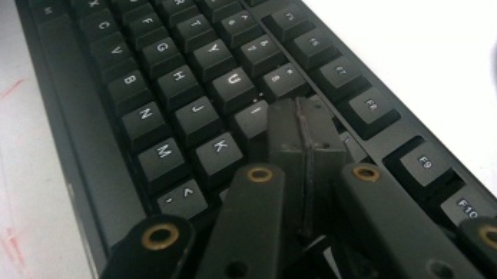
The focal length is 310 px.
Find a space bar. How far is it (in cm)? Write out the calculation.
Position in the image: (96, 153)
Edge pixels: (68, 142), (110, 126)
Size in pixels = √((110 − 68)² + (142 − 126)²) = 45 px
True size ≈ 1.7 cm
Depth = focal length × true size ÷ size in pixels = 310 × 1.7 ÷ 45 = 11.7 cm
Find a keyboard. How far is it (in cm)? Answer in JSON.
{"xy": [176, 39], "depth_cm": 14.7}
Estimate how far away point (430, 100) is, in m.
0.150
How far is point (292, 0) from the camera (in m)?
0.156
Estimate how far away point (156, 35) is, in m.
0.144
